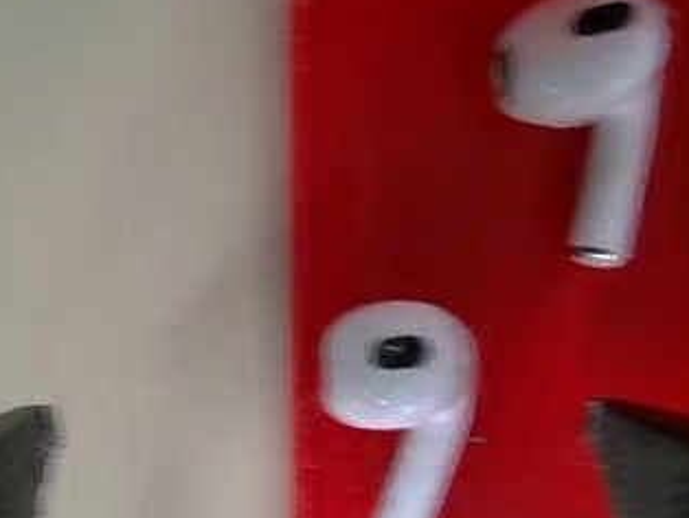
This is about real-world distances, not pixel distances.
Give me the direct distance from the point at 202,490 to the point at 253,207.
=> 4.4 cm
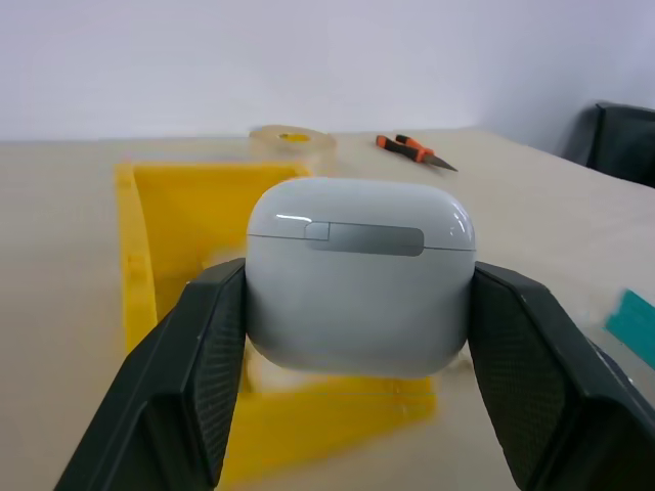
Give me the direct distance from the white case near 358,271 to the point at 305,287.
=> 1.2 cm
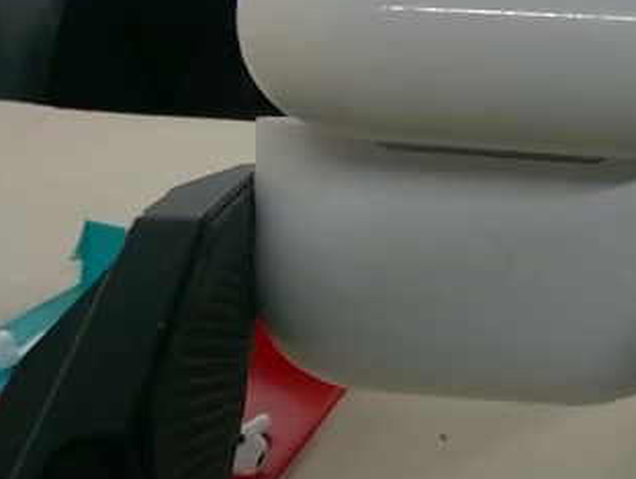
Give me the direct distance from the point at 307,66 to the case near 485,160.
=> 2.1 cm
